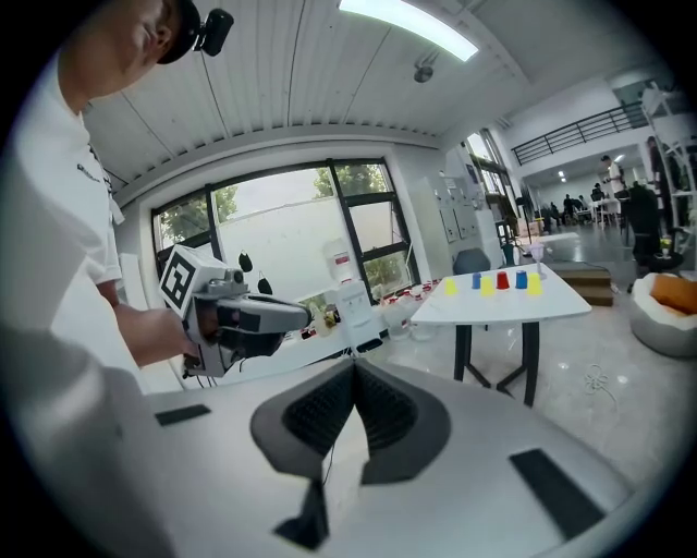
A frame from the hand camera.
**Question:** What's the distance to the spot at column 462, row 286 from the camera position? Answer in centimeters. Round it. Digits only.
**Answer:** 89

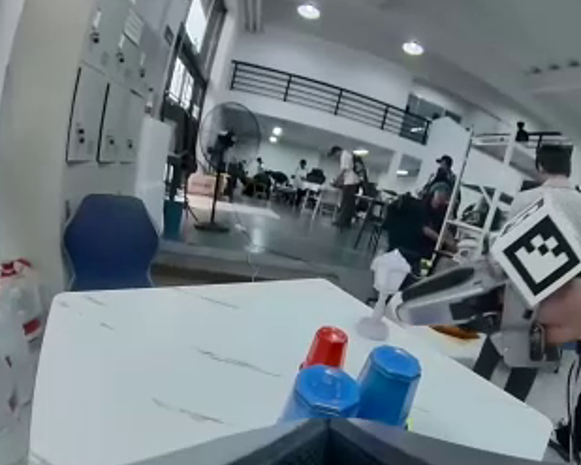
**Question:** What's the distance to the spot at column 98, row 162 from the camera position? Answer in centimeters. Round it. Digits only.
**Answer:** 144

